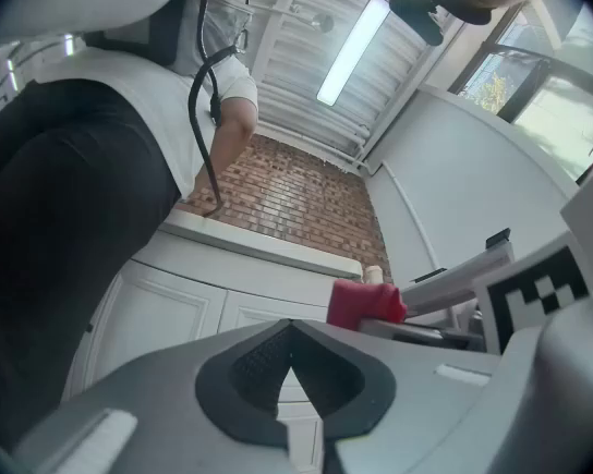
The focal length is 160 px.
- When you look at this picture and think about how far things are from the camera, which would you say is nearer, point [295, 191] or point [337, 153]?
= point [295, 191]
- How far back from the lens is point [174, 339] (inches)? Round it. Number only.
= 10
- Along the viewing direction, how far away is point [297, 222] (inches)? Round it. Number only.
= 47
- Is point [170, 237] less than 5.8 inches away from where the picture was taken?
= No
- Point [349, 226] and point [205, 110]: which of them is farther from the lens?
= point [349, 226]
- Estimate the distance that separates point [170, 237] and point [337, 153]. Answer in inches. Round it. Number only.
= 86
